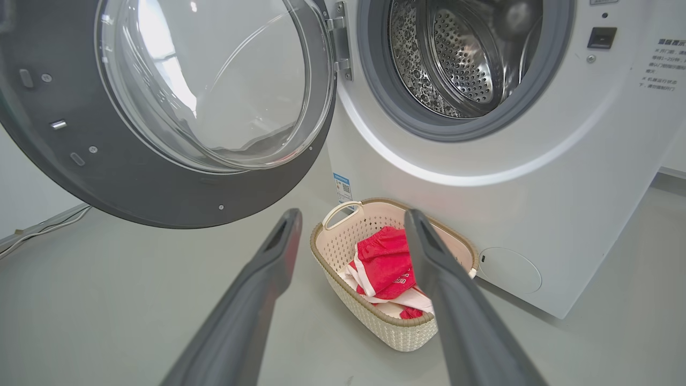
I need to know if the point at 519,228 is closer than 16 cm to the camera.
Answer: No.
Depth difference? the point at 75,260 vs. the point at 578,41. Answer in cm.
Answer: The extra depth of the point at 75,260 over the point at 578,41 is 48.5 cm.
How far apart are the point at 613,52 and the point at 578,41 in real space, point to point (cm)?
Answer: The segment joining the point at 613,52 and the point at 578,41 has a length of 3.5 cm.
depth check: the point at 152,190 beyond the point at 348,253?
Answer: No.
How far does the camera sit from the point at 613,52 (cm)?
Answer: The point at 613,52 appears at a camera distance of 23.8 cm.
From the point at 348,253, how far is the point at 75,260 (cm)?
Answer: The actual distance between the point at 348,253 and the point at 75,260 is close to 81.5 cm.
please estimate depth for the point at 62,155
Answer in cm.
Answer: The camera is separated from the point at 62,155 by 23.5 cm.
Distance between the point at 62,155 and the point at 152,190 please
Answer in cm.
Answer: A straight line from the point at 62,155 to the point at 152,190 would be 7.9 cm long.
